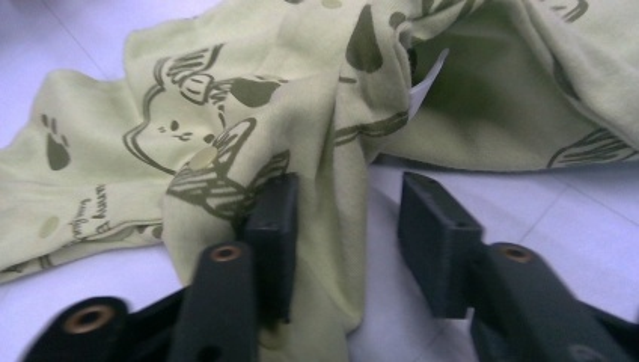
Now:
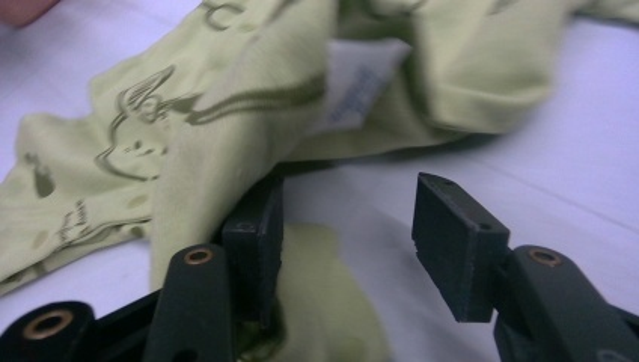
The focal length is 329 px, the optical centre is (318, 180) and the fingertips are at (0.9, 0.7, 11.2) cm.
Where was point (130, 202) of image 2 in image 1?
[160, 200]
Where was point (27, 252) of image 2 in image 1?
[33, 240]
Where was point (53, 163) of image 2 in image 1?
[74, 134]
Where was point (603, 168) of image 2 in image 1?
out of view
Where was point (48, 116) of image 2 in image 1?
[79, 75]
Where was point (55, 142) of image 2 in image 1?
[81, 109]
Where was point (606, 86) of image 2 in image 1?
out of view
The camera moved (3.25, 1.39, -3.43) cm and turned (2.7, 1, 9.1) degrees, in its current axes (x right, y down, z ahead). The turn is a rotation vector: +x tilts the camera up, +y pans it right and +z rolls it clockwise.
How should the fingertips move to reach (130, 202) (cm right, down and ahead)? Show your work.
Same point in image 1: (160, 200)
Lens distortion: small
Corrected for the turn = (160, 200) rotated by (-2.7, -1, -9.1) degrees = (158, 241)
Shift in y = 241 − 202 = 39 px
Pixels from centre = 241 − 180 = 61 px
Depth = (focal length × move down − pixels from centre × move ahead) / shift = (329 × 1.39 − 61 × (-3.43)) / 39 = (457.31 − (-209.23)) / 39 = 666.54 / 39 = 17.1 cm
Right of the camera = (x − centre x) × depth / focal length = (130 − 318) × 17.1 / 329 = -9.8 cm
Down from the camera = (y − centre y) × depth / focal length = (202 − 180) × 17.1 / 329 = 1.1 cm
Offset = (right, down, depth) − fingertips = (-9.8, 1.1, 17.1) − (0.9, 0.7, 11.2) = (-10.7, 0.4, 5.9) cm
Between the fingers? no
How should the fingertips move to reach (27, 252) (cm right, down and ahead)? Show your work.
Same point in image 1: (33, 240)
Lens distortion: small
Corrected for the turn = (33, 240) rotated by (-2.7, -1, -9.1) degrees = (34, 303)
Shift in y = 303 − 252 = 51 px
Pixels from centre = 303 − 180 = 123 px
Depth = (focal length × move down − pixels from centre × move ahead) / shift = (329 × 1.39 − 123 × (-3.43)) / 51 = (457.31 − (-421.89)) / 51 = 879.2 / 51 = 17.2 cm
Right of the camera ≈ -15.4 cm
Down from the camera ≈ 3.8 cm
Offset = (right, down, depth) − fingertips = (-15.4, 3.8, 17.2) − (0.9, 0.7, 11.2) = (-16.3, 3.1, 6.0) cm
Between the fingers? no
